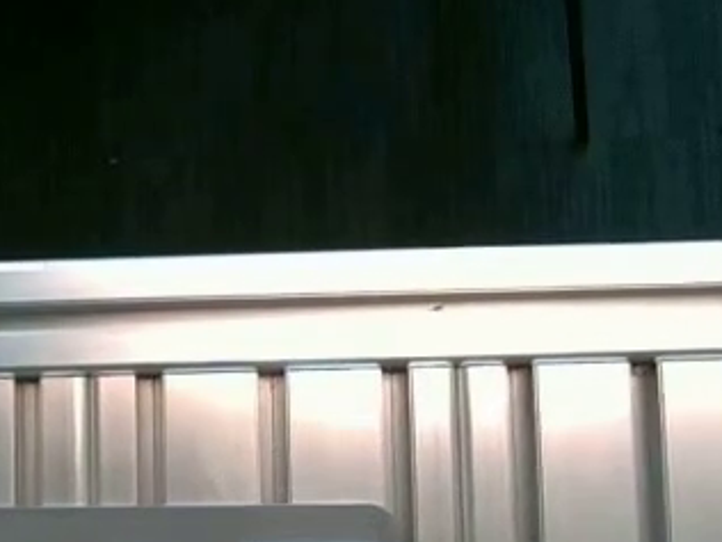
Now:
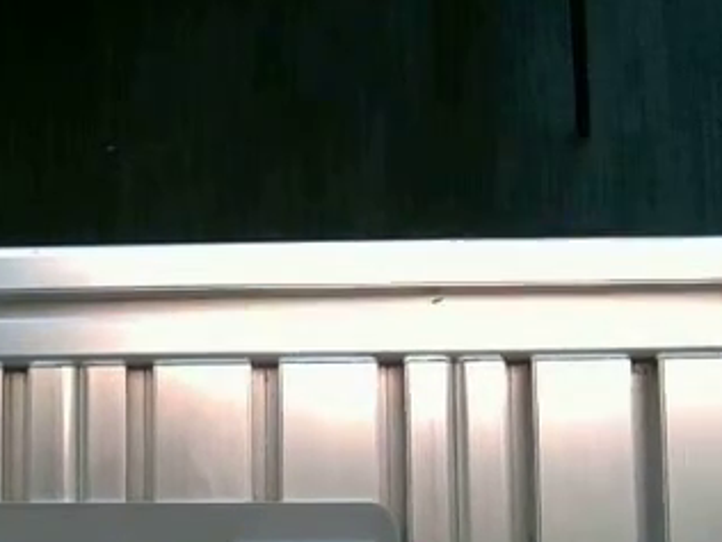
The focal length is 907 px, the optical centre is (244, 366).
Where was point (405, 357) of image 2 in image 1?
[409, 363]
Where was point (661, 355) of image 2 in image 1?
[659, 358]
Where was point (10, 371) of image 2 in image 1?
[22, 382]
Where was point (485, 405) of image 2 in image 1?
[487, 409]
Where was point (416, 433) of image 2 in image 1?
[421, 437]
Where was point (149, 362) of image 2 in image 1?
[158, 371]
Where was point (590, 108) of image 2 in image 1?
[588, 115]
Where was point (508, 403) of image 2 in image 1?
[510, 407]
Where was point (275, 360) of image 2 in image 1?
[281, 367]
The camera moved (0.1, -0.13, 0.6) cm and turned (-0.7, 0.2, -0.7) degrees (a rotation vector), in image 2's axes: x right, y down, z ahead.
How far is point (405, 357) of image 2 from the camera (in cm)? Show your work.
Same point in image 1: (409, 363)
Lens distortion: small
Without the rotation = (409, 363) rotated by (0.7, -0.2, 0.7) degrees = (406, 354)
Disparity in y = 354 - 357 = -3 px, too small to triangulate
Estimated depth ≈ 28.5 cm
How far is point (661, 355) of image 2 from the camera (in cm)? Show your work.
Same point in image 1: (659, 358)
Lens distortion: small
Without the rotation = (659, 358) rotated by (0.7, -0.2, 0.7) degrees = (655, 352)
Disparity in x = 655 - 661 = -6 px, too small to triangulate
Estimated depth ≈ 28.3 cm
